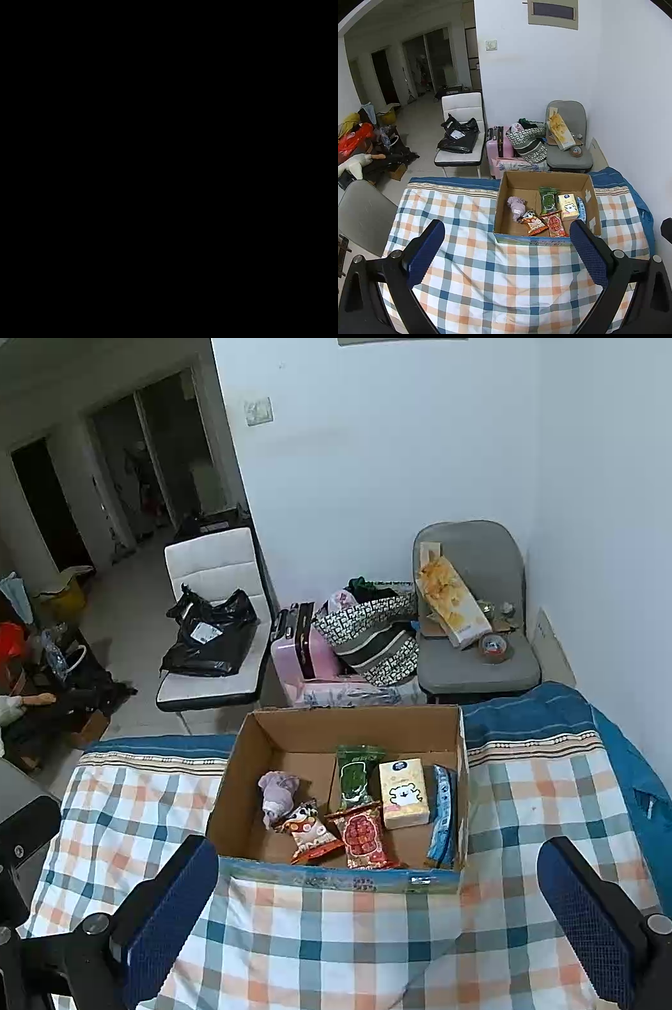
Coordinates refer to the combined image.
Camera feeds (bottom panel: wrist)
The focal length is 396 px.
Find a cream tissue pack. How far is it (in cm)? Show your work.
Location: (404, 795)
Edges: (399, 760), (408, 826)
Size in pixels = √((408 - 399)² + (826 - 760)²) = 67 px
Actual size ≈ 9.6 cm
Depth = focal length × actual size / size in pixels = 396 × 9.6 / 67 = 56.7 cm
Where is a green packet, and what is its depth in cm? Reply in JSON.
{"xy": [356, 771], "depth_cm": 58.7}
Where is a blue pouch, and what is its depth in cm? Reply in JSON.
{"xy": [443, 817], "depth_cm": 53.8}
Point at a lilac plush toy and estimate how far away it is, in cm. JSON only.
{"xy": [276, 795], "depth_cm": 56.5}
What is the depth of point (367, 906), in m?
0.482
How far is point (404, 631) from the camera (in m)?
1.317
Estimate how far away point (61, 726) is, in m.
1.635
